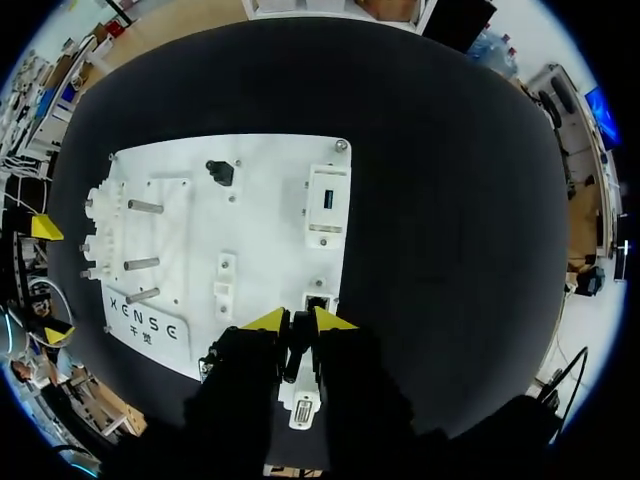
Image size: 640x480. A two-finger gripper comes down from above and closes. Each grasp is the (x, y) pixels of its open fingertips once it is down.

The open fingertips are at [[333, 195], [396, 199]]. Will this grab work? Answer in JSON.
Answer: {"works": false, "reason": "finger_hits_object"}

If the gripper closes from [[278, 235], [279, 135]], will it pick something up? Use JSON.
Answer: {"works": false, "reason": "misses"}

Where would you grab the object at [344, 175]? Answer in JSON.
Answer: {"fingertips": [[294, 202], [360, 205]]}

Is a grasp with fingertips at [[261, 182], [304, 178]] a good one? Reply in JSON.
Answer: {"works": false, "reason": "misses"}

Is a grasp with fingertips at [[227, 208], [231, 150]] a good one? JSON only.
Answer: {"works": true}

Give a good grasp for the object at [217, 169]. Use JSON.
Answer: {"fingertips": [[211, 179], [247, 176]]}

